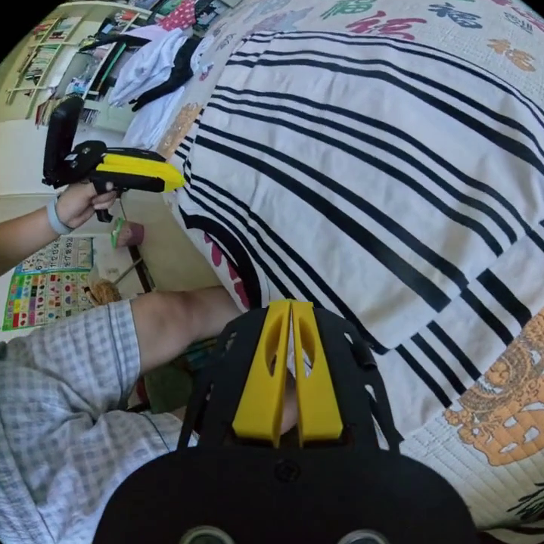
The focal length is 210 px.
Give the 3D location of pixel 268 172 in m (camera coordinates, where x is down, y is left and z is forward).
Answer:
(-0.116, 0.006, 0.238)

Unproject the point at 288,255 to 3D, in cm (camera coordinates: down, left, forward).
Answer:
(-1.7, -1.7, 22.0)

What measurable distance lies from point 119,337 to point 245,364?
276 mm

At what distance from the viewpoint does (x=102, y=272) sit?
1.33m

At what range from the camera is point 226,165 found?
28.5 cm

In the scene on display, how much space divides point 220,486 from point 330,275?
17.7cm

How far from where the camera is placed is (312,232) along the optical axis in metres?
0.20

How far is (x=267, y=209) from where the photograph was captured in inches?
9.35

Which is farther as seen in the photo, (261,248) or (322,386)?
(261,248)

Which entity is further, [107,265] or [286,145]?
[107,265]

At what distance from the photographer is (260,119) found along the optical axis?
0.25m

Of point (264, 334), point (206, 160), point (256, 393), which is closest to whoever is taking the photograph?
point (256, 393)

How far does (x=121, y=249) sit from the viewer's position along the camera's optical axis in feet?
5.24

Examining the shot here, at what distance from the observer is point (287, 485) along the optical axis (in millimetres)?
33

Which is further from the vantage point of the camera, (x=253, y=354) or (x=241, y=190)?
(x=241, y=190)

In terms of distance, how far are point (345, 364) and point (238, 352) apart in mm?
43

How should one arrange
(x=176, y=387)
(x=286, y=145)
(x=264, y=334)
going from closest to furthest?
(x=264, y=334), (x=286, y=145), (x=176, y=387)

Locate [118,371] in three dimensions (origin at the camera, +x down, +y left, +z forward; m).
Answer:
(0.128, 0.222, 0.236)

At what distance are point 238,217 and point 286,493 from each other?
0.27 m

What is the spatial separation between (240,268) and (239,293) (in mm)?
34

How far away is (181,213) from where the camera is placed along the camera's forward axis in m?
0.37

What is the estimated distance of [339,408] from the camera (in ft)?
0.18

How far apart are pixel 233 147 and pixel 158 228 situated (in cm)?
149.8
